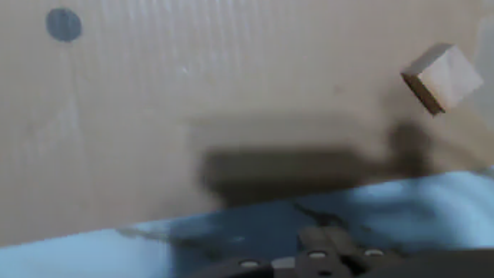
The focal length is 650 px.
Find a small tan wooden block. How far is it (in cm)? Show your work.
Location: (441, 76)
Edge pixels: (418, 97), (466, 59)
Span in the image = sqrt((466 - 418)^2 + (97 - 59)^2) = 61 px
Actual span ≈ 3.7 cm
Depth = focal length * actual span / span in the image = 650 * 3.7 / 61 = 39.4 cm
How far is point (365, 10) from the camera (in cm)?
41.5
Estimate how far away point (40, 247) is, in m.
0.42
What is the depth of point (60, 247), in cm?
42.1
